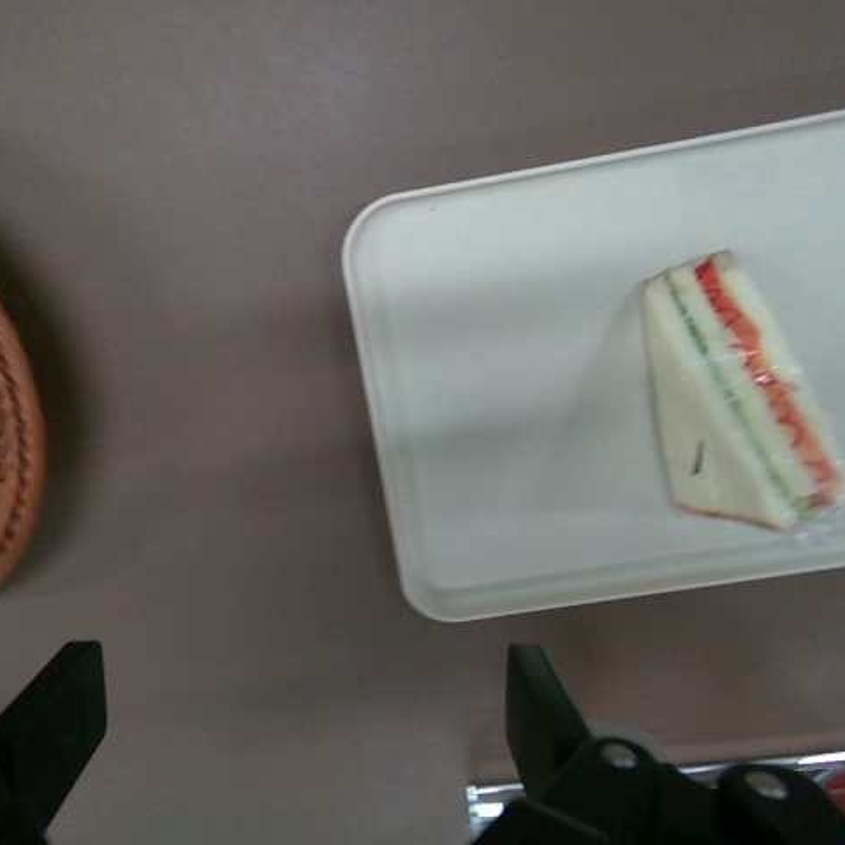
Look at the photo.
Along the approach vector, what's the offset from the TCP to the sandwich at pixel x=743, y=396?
Approximately 17 cm.
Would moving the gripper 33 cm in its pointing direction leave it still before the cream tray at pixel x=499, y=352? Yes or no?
No
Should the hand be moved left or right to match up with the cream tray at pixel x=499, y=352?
Easy: right.
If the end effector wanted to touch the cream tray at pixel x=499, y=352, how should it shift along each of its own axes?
The gripper should go 9 cm right, 6 cm up and 24 cm forward.
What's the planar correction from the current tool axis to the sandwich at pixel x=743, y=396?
The alignment correction needed for the sandwich at pixel x=743, y=396 in the end effector's frame is 20 cm right and 4 cm up.
